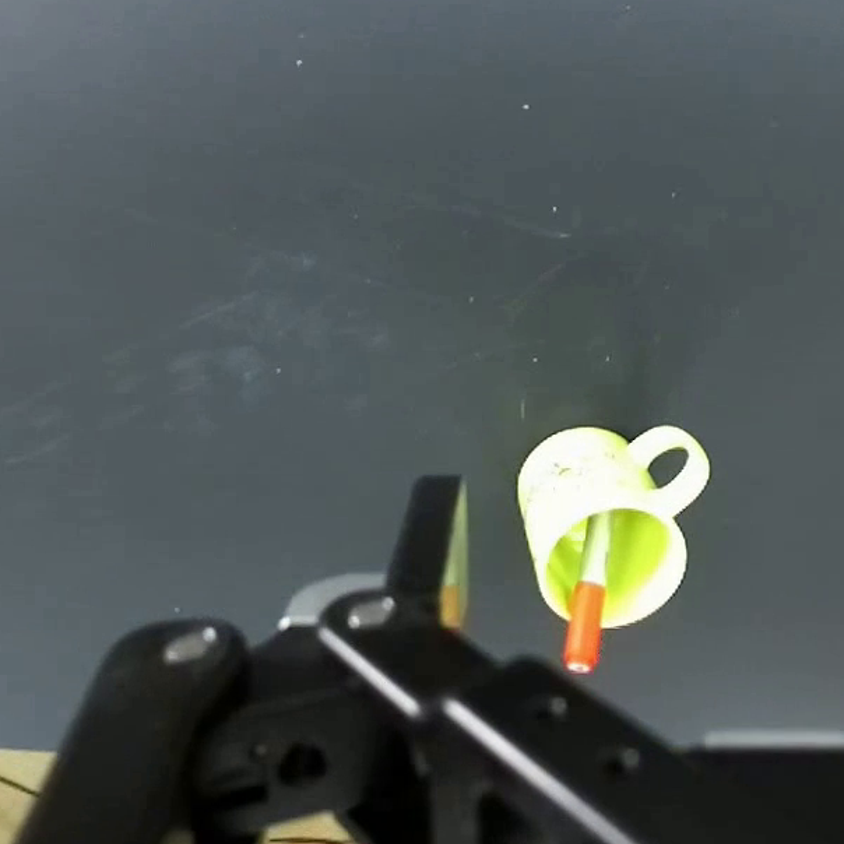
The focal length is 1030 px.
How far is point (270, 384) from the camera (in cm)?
60.4
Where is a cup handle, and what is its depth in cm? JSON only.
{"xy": [664, 439], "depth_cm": 62.6}
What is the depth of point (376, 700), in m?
0.104
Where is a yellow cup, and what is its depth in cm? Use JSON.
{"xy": [583, 477], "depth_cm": 59.9}
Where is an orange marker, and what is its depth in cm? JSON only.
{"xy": [588, 593], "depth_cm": 58.8}
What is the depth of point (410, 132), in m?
0.555
